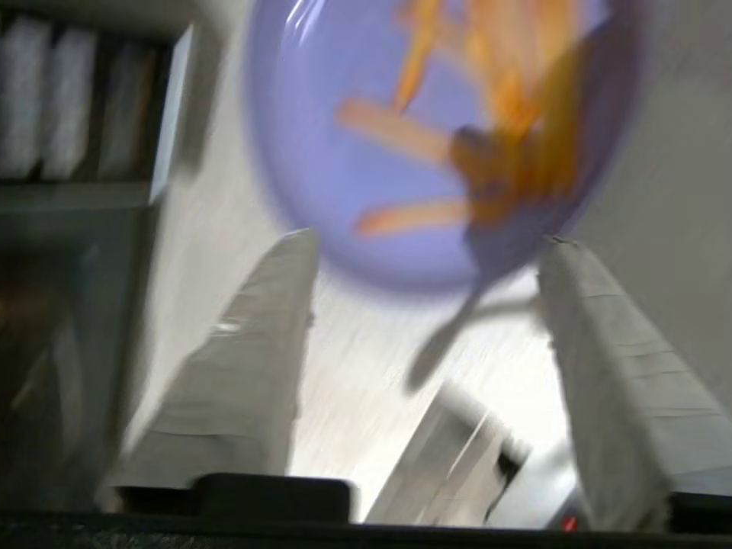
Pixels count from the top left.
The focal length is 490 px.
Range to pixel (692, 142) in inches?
7.2 inches
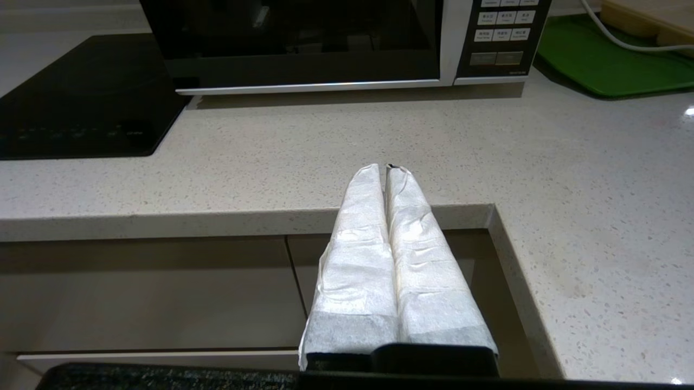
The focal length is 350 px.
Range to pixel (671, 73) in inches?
19.7 inches
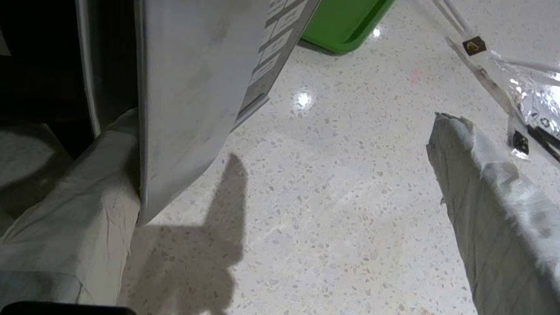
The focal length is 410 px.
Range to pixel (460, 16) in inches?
16.8 inches
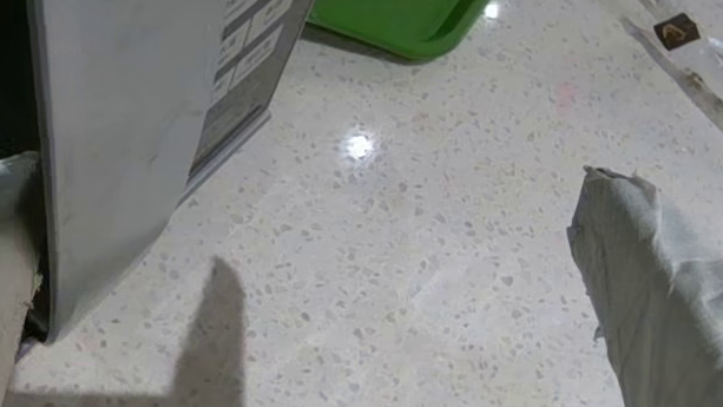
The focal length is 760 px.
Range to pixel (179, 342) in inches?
11.0 inches
